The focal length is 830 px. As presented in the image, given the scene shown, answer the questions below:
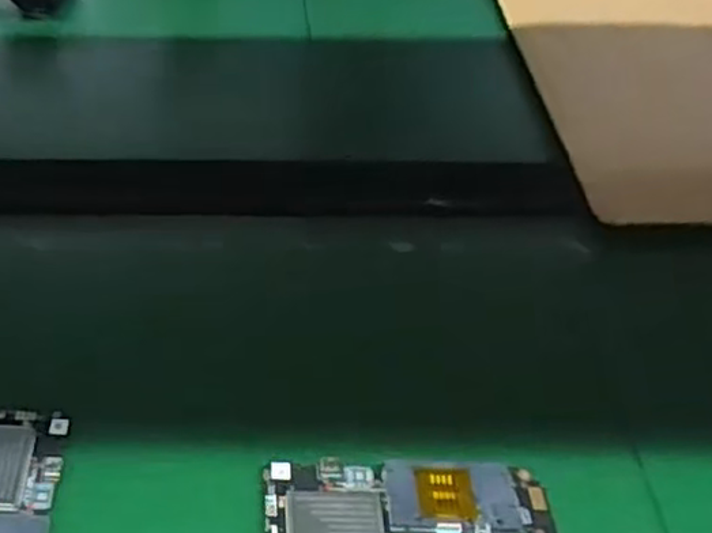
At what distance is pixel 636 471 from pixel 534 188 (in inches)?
8.15

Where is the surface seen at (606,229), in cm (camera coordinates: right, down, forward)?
(14.4, -2.3, 51.9)

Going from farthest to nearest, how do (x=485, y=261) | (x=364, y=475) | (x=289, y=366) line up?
(x=485, y=261), (x=289, y=366), (x=364, y=475)

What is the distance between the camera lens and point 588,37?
26.83 inches

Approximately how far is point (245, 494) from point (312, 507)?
0.099 ft

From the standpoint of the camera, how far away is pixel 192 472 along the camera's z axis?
0.37m

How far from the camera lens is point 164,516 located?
35.7cm

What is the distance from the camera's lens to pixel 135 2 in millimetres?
690

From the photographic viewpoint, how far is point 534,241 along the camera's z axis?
1.655 ft

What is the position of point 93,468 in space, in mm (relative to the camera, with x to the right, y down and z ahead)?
(-120, 92, 366)

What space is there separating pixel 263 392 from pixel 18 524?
0.467ft

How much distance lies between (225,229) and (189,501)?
7.14 inches

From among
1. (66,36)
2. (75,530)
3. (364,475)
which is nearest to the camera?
(75,530)

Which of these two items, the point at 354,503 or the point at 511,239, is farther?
the point at 511,239

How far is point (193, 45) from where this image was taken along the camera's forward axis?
0.69 metres

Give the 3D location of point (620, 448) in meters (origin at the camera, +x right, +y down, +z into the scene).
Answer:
(0.121, 0.085, 0.420)

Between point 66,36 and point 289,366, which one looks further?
point 66,36

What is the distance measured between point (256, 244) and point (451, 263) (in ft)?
0.37

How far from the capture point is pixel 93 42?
0.66m

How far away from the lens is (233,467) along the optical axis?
37.9 centimetres

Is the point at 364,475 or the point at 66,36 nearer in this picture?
the point at 364,475

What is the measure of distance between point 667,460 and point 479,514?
98 mm

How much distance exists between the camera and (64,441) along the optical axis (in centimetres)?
37.4
